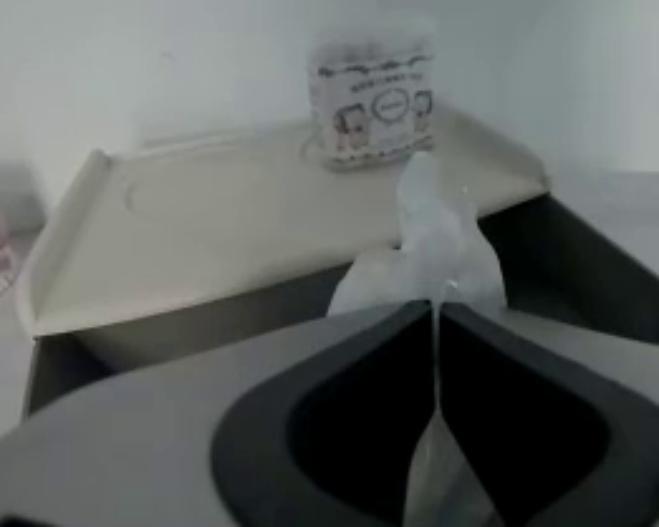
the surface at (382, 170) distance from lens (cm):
20.0
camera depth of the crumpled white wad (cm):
12.8
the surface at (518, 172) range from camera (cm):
17.7
